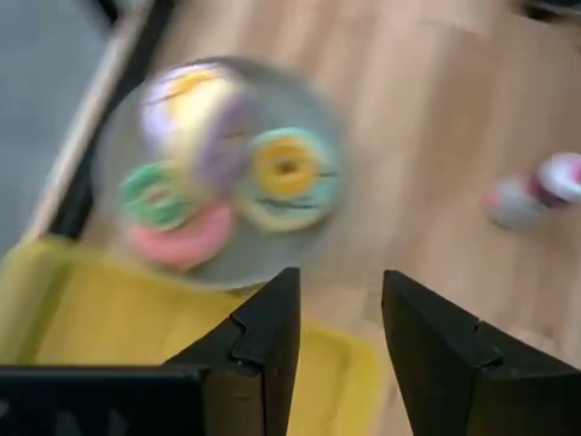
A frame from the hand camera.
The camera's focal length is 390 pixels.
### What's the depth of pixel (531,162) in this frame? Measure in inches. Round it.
About 13 inches

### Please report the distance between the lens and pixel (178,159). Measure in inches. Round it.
About 9 inches

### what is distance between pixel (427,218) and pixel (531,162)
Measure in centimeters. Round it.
About 11 centimeters

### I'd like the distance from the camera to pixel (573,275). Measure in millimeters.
About 321 millimeters

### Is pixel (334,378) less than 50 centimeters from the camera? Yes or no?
Yes

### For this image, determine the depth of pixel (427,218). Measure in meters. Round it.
About 0.33 meters

